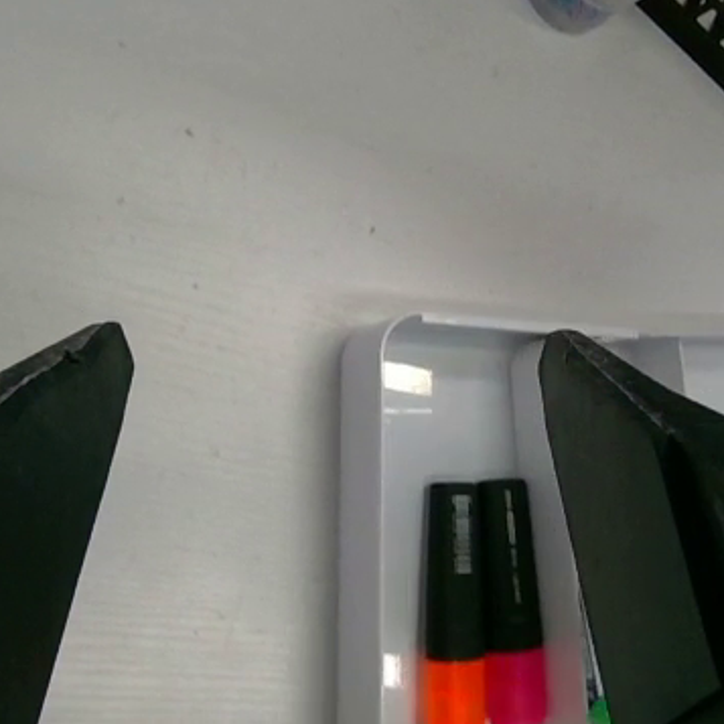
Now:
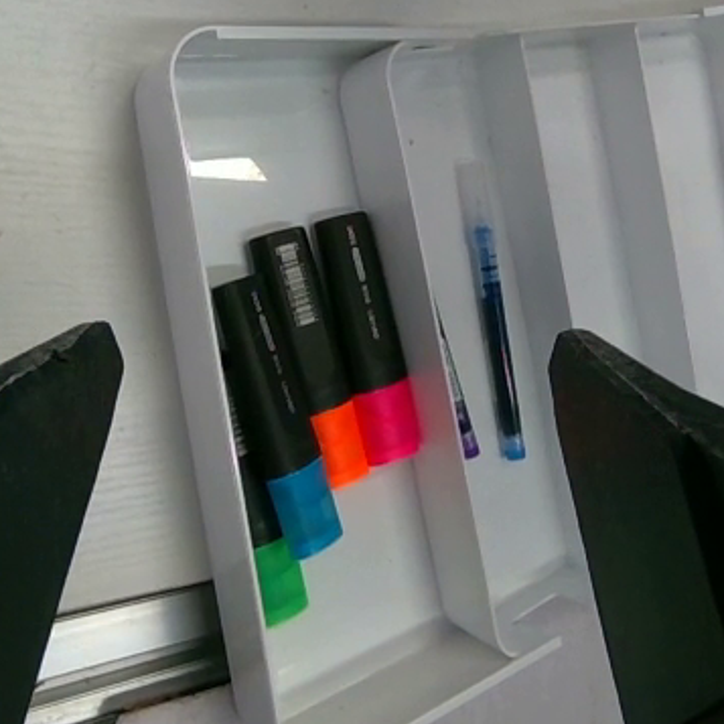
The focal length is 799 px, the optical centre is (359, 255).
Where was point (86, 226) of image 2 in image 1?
[285, 456]
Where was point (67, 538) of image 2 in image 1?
on the gripper
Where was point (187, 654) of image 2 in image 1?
out of view
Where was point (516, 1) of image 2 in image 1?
[676, 301]
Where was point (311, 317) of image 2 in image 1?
[468, 568]
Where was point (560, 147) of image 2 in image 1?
hidden
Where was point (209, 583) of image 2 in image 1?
out of view
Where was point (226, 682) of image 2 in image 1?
out of view
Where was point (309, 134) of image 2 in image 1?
[479, 402]
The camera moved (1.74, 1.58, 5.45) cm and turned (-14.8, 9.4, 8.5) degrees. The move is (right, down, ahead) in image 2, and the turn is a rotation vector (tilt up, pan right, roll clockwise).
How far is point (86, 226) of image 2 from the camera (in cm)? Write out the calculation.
In image 1: (285, 456)
Lens distortion: small
Without the rotation = (285, 456) rotated by (14.8, -9.4, -8.5) degrees = (169, 267)
Disparity in x = 169 - 86 = 83 px
Pixels from centre = 169 - 359 = -190 px
Depth = (focal length * move right - pixels from centre * move ahead) / disparity = (799 * 1.74 - (-190) * 5.45) / 83 = (1390.26 - (-1035.5)) / 83 = 2425.76 / 83 = 29.2 cm
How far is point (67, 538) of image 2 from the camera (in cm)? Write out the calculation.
In image 1: it moves with the camera, so can't triangulate
Estimated depth: about 12.8 cm
